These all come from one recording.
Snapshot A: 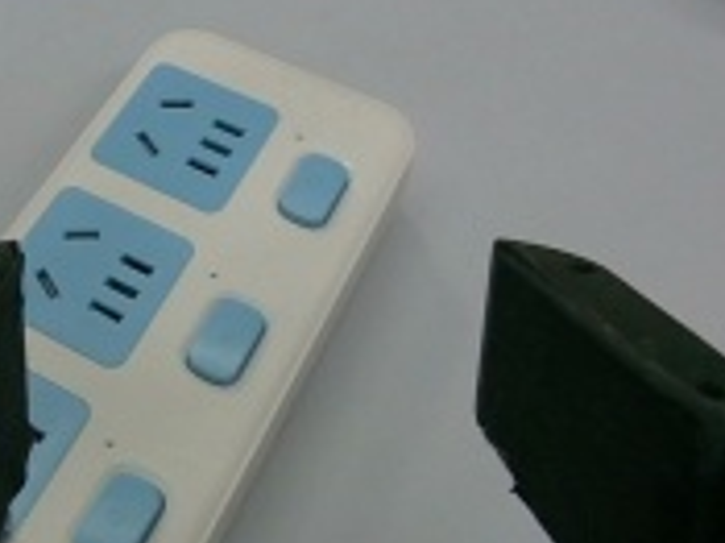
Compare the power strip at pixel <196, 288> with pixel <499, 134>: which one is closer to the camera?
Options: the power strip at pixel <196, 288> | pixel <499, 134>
the power strip at pixel <196, 288>

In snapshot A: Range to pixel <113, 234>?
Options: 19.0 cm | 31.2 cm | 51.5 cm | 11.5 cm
19.0 cm

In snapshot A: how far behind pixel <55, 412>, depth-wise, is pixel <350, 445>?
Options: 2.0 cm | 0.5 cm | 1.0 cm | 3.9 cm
3.9 cm

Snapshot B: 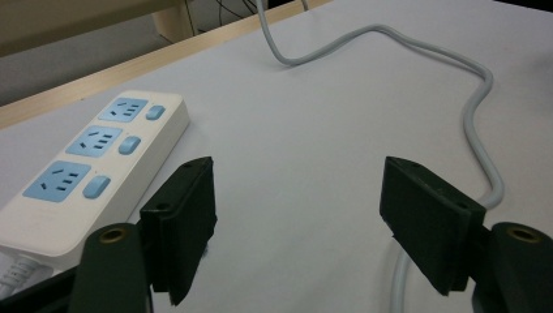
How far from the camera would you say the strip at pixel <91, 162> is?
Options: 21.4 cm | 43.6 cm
21.4 cm

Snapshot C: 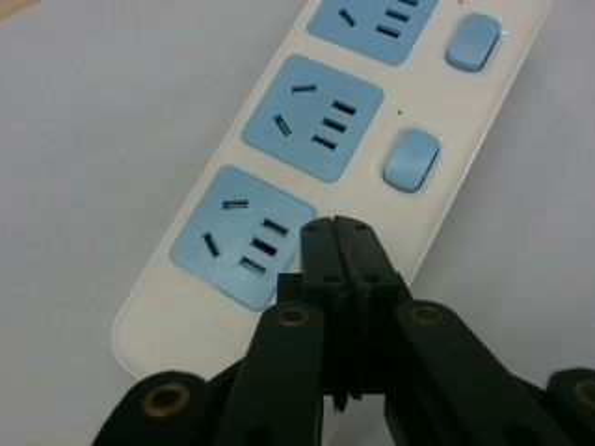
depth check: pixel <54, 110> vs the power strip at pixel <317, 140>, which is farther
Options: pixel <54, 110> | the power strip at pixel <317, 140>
pixel <54, 110>

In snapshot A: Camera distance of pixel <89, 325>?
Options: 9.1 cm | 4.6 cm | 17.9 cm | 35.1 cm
17.9 cm

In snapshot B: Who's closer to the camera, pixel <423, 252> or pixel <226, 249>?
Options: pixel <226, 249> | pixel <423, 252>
pixel <423, 252>

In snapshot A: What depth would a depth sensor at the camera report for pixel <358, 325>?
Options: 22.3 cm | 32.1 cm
22.3 cm

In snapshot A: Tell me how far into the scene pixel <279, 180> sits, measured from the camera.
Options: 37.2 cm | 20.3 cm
20.3 cm

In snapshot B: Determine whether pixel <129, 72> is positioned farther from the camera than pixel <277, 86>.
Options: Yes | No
Yes

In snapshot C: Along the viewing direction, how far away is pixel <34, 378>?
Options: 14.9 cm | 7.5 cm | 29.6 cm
14.9 cm

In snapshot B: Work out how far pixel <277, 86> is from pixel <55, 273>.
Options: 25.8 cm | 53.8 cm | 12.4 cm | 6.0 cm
25.8 cm

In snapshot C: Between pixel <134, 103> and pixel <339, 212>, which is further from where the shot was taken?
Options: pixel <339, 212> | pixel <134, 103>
pixel <134, 103>

